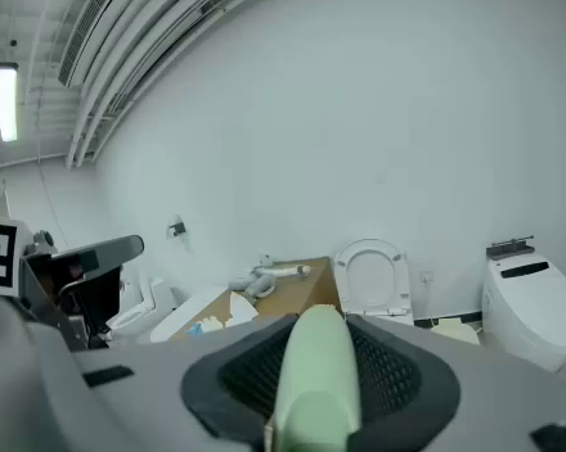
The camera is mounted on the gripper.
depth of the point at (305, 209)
approximately 118.7 cm
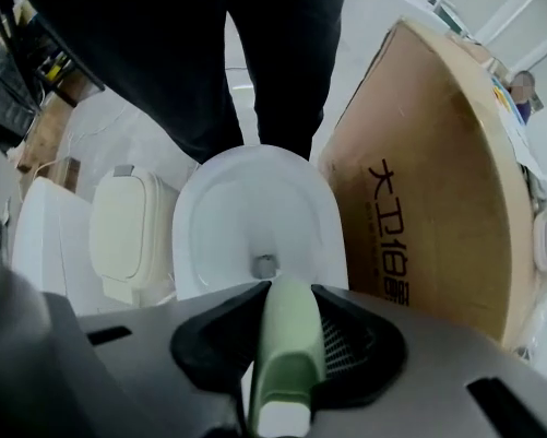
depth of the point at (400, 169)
approximately 25.2 cm
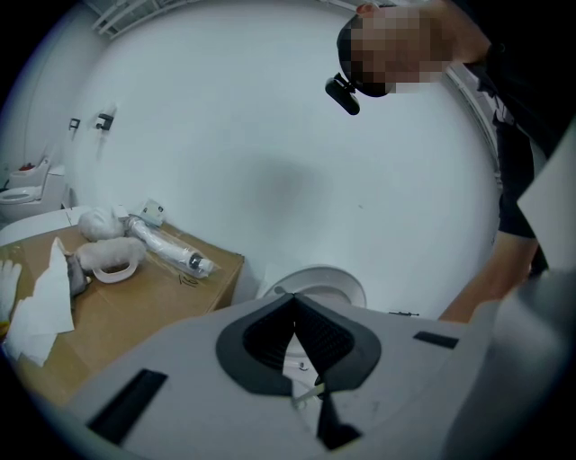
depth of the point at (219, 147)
approximately 46.5 cm
